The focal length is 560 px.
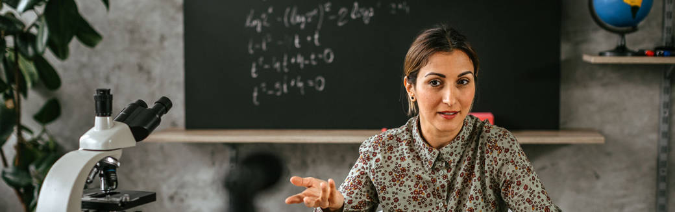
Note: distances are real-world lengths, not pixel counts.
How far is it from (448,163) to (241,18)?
159 centimetres

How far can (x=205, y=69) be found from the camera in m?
2.77

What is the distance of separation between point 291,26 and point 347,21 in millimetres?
273

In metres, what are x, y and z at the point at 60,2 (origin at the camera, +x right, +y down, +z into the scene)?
(-1.22, -0.45, 2.44)

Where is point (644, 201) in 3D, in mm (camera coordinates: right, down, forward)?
(1467, 457, 2664)

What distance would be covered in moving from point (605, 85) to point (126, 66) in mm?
2361

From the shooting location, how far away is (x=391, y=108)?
2684mm

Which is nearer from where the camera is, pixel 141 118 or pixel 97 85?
pixel 141 118

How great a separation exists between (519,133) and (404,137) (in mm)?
1142

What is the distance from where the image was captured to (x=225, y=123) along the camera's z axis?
2.79m

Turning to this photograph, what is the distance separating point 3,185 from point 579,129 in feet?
9.87

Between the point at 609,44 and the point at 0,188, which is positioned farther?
the point at 0,188

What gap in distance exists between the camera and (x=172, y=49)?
112 inches

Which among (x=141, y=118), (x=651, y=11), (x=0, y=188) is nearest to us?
(x=141, y=118)

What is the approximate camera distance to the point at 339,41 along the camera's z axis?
2684 millimetres

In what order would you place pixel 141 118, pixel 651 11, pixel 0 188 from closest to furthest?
1. pixel 141 118
2. pixel 651 11
3. pixel 0 188

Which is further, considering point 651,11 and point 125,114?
point 651,11

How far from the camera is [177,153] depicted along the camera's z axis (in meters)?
2.94

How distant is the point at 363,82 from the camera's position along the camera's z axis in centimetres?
269

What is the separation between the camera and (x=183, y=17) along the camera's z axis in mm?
2783

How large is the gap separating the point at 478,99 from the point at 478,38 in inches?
11.1

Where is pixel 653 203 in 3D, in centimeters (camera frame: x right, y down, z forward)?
(151, 46, 266)

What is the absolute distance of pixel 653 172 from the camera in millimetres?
2639
